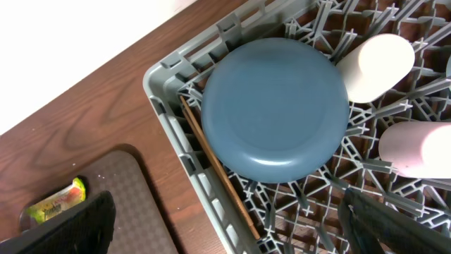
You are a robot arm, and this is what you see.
Quick one: lateral offset from the jaws to the pink cup, in centimeters? right: 21.2 cm
